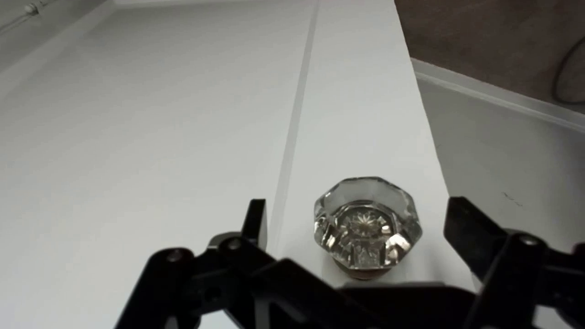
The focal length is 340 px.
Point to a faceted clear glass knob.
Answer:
(367, 224)

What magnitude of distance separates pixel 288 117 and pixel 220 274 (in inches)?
9.64

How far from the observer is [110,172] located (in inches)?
12.17

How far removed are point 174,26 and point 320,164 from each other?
42.9 cm

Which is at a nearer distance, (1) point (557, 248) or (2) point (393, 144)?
(2) point (393, 144)

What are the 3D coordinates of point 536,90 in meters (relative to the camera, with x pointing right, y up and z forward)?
(0.757, 0.239, 1.052)

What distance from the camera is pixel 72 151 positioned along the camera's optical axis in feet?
1.106

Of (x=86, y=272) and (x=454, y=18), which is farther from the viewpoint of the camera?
(x=454, y=18)

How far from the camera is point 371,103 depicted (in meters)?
0.337

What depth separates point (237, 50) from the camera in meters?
0.473

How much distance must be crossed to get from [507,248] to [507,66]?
1.117 metres

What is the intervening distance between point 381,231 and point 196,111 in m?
0.270

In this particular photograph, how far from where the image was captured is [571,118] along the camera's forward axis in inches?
42.64

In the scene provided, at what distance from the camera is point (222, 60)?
1.490ft

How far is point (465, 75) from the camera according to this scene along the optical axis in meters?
1.046

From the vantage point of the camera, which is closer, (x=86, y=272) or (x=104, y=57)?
(x=86, y=272)

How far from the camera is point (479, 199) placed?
712 mm

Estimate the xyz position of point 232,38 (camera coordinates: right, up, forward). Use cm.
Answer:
(-9.4, 19.3, 50.5)
